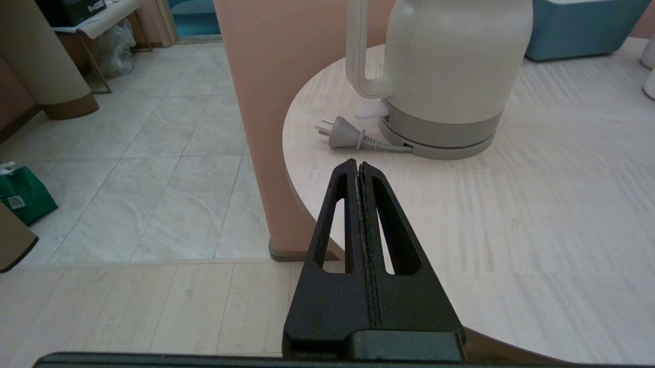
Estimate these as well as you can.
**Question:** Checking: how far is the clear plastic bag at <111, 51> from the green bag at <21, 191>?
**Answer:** 109.1 centimeters.

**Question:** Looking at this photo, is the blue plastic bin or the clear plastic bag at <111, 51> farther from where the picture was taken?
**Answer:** The clear plastic bag.

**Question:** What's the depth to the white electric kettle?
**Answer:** 29.3 centimeters.

